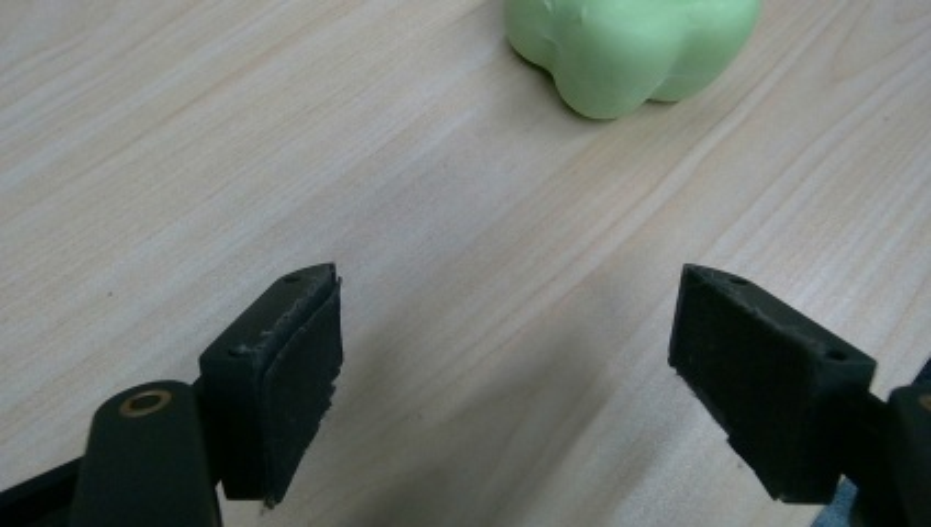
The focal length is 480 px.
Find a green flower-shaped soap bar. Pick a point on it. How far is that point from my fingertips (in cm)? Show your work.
Where the fingertips would meet: at (508, 290), depth ≈ 11.2 cm
Green flower-shaped soap bar: at (629, 51), depth ≈ 11.4 cm
Forward = object depth − fingertip depth = 11.4 − 11.2 = 0.2 cm
Right of the fingertips ≈ 2.9 cm
Down from the fingertips ≈ -5.8 cm
Total distance = √(forward² + right² + down²) = √(0.2² + 2.9² + (-5.8)²) = 6.5 cm
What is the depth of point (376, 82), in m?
0.142
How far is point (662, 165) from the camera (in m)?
0.140
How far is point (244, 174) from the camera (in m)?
0.131
